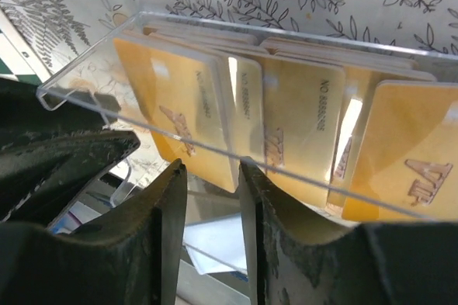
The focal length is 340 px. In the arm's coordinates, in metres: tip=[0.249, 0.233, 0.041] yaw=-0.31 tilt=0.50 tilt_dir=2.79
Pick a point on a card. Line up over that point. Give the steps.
Card: pixel (449, 153)
Where the gripper would land: (226, 143)
Error right in the picture ≈ 0.081 m
Error up in the picture ≈ 0.029 m, ignoring height (the point only appears below the landing spot because of the viewpoint)
Picture right, in the arm's axes = (cos(yaw), sin(yaw)) = (cos(-0.31), sin(-0.31)) = (0.952, -0.305)
Picture up, in the arm's axes = (-sin(yaw), cos(yaw)) = (0.305, 0.952)
Move = error right × picture right + error up × picture up = 0.081 × (0.952, -0.305) + 0.029 × (0.305, 0.952) = (0.086, 0.003) m
Target = tip + move = (0.249, 0.233) + (0.086, 0.003) = (0.335, 0.236) m
Distance to move = √(0.086² + 0.003²) = 0.086 m
Lined up before moving (within 0.02 m)? 0.086 ≥ 0.02, so no
